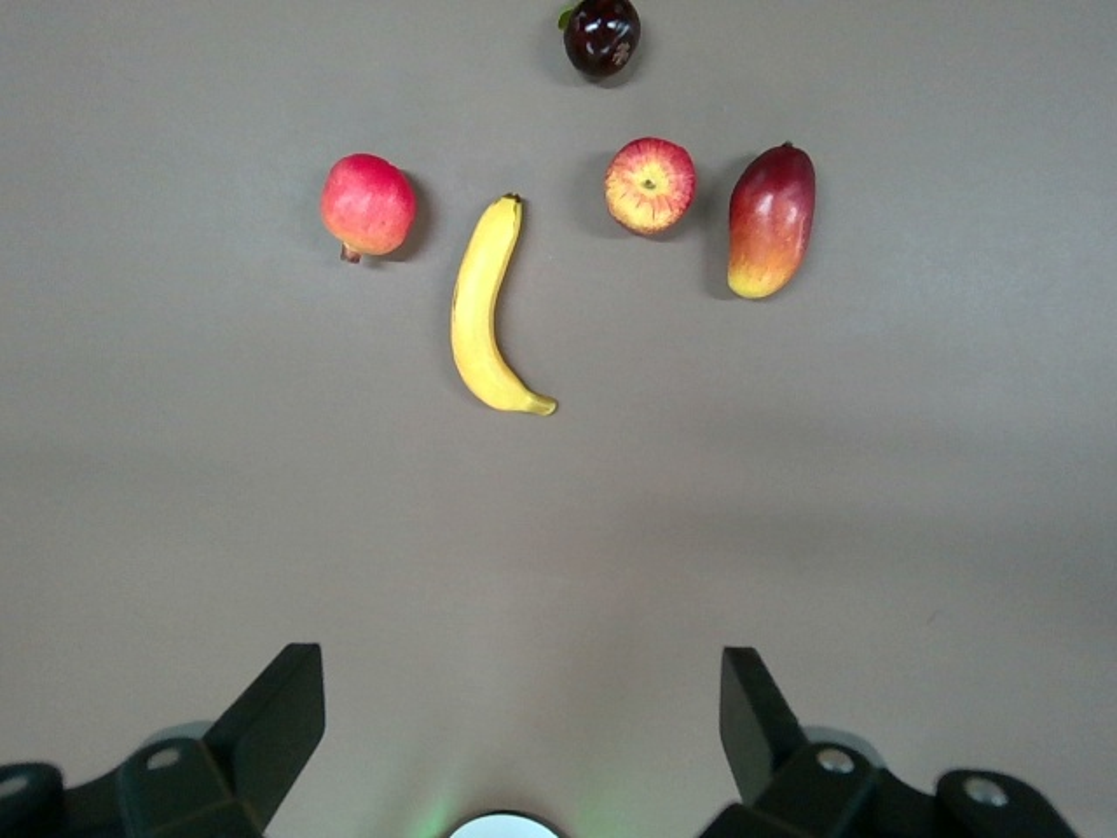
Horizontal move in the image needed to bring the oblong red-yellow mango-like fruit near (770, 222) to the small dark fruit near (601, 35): left.
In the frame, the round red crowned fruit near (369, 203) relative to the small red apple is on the left.
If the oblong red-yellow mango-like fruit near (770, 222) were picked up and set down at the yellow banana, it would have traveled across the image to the left.
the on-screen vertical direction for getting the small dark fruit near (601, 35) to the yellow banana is down
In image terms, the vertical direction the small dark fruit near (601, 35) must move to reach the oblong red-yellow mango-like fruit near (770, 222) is down.
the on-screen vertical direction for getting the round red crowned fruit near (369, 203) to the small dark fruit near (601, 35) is up
